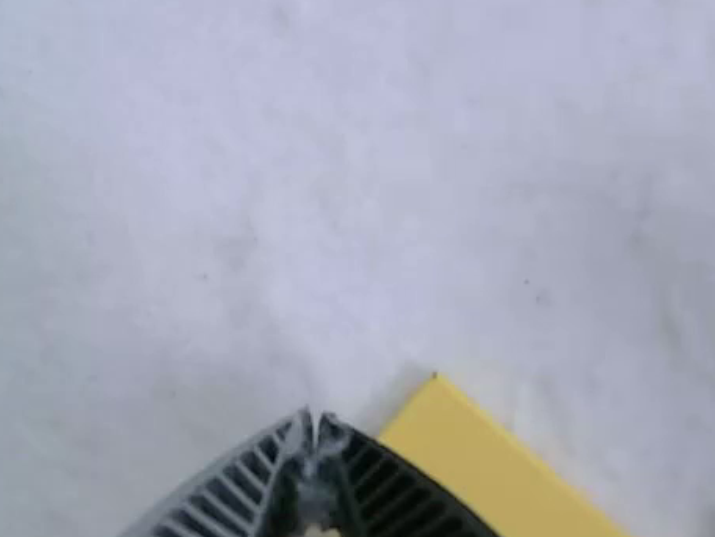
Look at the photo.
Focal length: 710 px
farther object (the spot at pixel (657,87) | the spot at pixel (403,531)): the spot at pixel (657,87)
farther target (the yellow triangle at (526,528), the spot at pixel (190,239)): the spot at pixel (190,239)
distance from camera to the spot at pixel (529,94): 150 millimeters
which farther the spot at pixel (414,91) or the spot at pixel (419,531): the spot at pixel (414,91)
